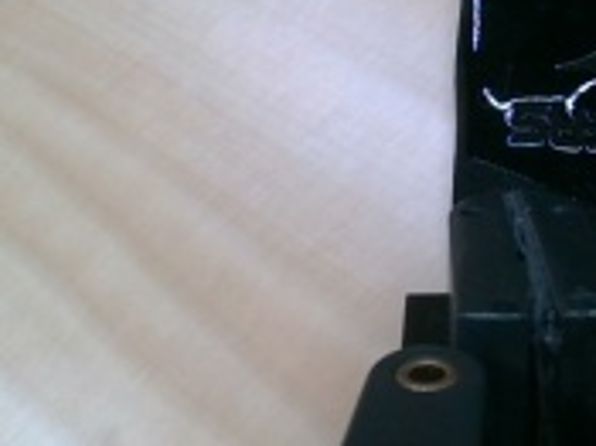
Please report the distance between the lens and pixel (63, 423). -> approx. 12.5cm
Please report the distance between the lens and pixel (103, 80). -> approx. 15.0cm
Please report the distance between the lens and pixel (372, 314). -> approx. 11.9cm
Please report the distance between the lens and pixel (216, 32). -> approx. 14.8cm
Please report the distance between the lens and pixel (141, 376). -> approx. 12.5cm
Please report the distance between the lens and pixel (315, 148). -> approx. 13.3cm
